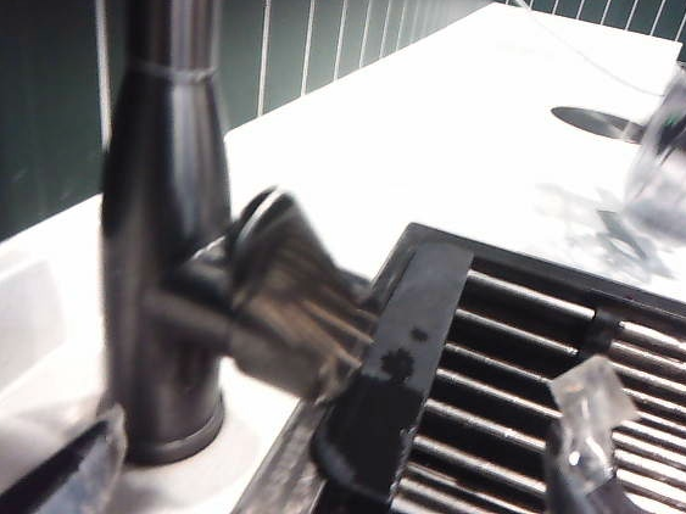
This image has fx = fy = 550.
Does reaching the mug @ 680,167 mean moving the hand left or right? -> right
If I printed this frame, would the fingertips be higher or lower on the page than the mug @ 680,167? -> lower
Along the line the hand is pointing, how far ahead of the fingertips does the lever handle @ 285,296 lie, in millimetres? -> approx. 24 millimetres
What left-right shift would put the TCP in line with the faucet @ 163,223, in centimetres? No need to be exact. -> left 6 centimetres
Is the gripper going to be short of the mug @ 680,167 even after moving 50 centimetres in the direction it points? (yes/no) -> no
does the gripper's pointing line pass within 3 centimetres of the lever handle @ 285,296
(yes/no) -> yes
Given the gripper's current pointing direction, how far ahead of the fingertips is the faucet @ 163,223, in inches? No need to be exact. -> approx. 3 inches
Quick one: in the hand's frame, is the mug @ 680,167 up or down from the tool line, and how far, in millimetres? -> down 65 millimetres
